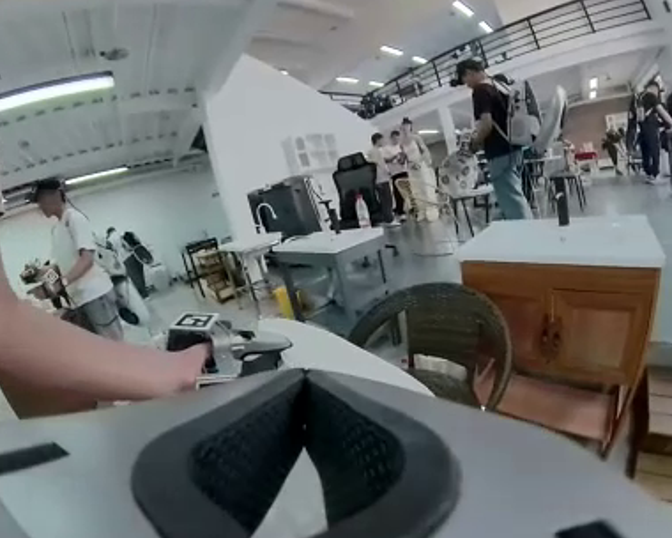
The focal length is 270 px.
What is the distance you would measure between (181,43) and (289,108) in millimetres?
2242

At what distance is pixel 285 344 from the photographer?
42.5cm

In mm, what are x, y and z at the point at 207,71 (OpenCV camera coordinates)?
(-1408, -2188, 2322)

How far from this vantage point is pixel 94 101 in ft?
6.872

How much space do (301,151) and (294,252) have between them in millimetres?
3093

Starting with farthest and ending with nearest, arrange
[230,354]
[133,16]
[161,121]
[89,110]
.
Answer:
1. [161,121]
2. [89,110]
3. [133,16]
4. [230,354]

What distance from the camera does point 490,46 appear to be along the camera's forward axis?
4.142 meters

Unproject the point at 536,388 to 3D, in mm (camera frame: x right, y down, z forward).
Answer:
(839, 510, 959)

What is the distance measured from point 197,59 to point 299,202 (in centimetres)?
202.6

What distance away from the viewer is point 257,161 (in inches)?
138.87

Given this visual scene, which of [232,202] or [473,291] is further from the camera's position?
[232,202]

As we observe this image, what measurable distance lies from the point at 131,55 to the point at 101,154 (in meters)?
2.678

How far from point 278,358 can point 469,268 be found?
2.215 ft

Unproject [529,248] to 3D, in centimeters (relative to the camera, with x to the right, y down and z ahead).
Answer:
(58.9, -5.1, 72.8)

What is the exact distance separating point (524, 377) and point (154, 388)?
1337 millimetres

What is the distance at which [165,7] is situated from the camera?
4.254ft

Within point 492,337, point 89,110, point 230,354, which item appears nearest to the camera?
point 230,354

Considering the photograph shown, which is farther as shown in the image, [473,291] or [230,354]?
[473,291]

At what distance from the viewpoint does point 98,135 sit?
283.2 cm

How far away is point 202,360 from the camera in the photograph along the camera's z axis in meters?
0.341

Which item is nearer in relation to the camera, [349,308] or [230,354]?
[230,354]

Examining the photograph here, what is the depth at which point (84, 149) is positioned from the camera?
3.019m

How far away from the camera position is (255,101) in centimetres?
344.8
